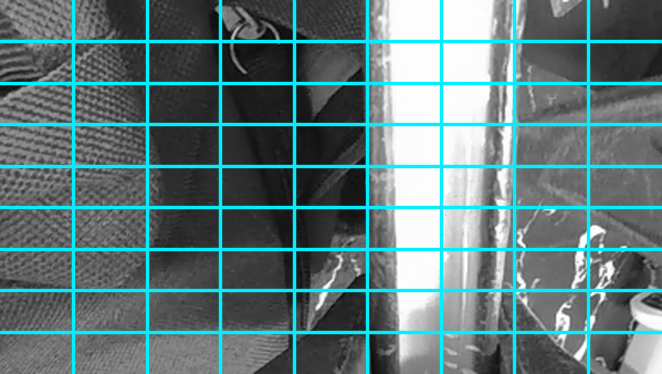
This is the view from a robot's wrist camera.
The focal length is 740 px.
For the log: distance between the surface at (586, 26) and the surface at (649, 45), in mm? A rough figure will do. 23 mm
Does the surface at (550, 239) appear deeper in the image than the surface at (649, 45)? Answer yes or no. Yes
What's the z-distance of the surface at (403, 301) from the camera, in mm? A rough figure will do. 101 mm
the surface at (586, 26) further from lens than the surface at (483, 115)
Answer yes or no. Yes
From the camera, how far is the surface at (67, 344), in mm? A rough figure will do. 164 mm
